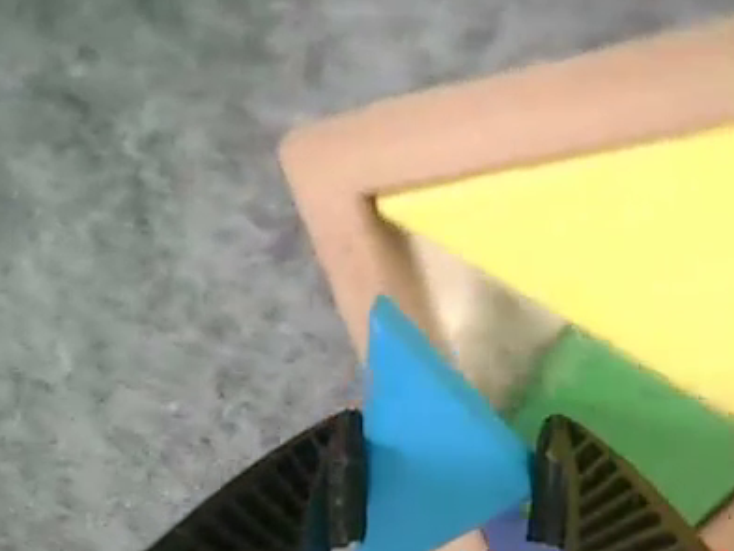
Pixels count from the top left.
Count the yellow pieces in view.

There is one yellow piece.

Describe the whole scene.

A gripper with dark ridged fingers holds a blue triangular piece over the edge of a light wooden frame. Inside the frame are a large yellow piece and a green piece, with an uncovered gap beside them. The frame rests on a mottled grey surface.

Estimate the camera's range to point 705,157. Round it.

around 11 cm

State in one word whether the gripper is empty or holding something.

Holding

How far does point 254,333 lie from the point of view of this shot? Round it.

around 15 cm

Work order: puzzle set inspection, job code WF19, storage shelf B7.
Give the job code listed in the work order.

WF19

